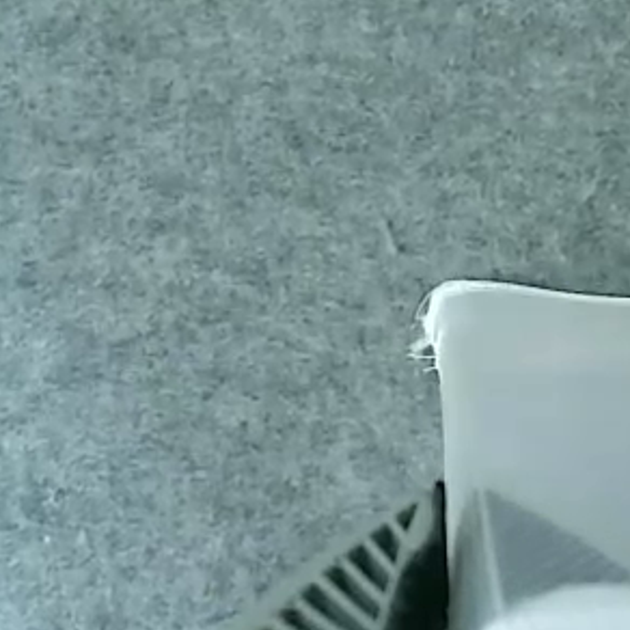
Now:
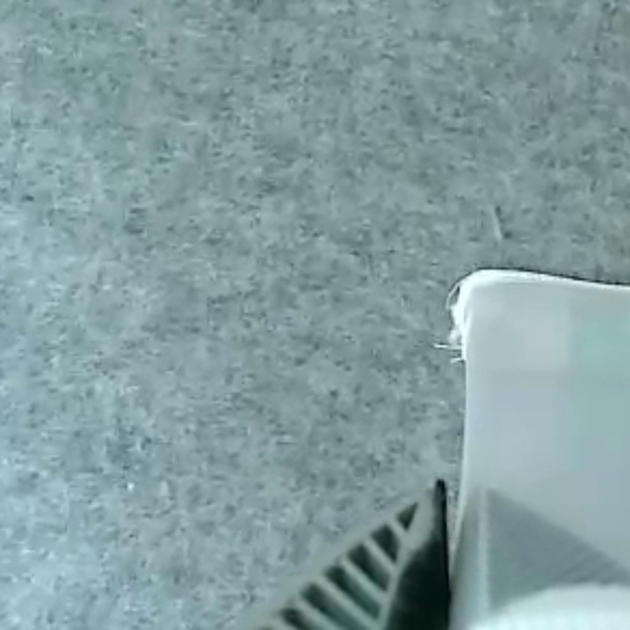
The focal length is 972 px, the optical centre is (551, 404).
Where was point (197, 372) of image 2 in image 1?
[104, 417]
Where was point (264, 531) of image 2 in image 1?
[187, 570]
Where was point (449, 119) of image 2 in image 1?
[334, 139]
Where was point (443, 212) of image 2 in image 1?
[336, 233]
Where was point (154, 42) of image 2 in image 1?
[30, 93]
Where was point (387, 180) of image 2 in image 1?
[276, 206]
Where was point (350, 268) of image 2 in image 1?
[248, 298]
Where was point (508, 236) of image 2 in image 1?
[402, 249]
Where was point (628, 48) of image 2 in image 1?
[505, 51]
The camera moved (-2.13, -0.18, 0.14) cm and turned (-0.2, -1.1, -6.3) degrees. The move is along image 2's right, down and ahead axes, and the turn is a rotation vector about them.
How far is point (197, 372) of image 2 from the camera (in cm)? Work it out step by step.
In image 1: (104, 417)
Lens distortion: small
Without the rotation = (104, 417) rotated by (0.2, 1.1, 6.3) degrees = (128, 366)
Shift in x = 128 - 197 = -69 px
Pixels from centre = 128 - 551 = -423 px
Depth = (focal length * move right - pixels from centre * move ahead) / shift = (972 * (-2.13) - (-423) * 0.14) / (-69) = (-2070.36 - (-59.22)) / (-69) = -2011.14 / (-69) = 29.1 cm
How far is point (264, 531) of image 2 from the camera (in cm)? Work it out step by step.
In image 1: (187, 570)
Lens distortion: small
Without the rotation = (187, 570) rotated by (0.2, 1.1, 6.3) degrees = (193, 526)
Shift in x = 193 - 264 = -71 px
Pixels from centre = 193 - 551 = -358 px
Depth = (focal length * move right - pixels from centre * move ahead) / shift = (972 * (-2.13) - (-358) * 0.14) / (-71) = (-2070.36 - (-50.12)) / (-71) = -2020.24 / (-71) = 28.5 cm
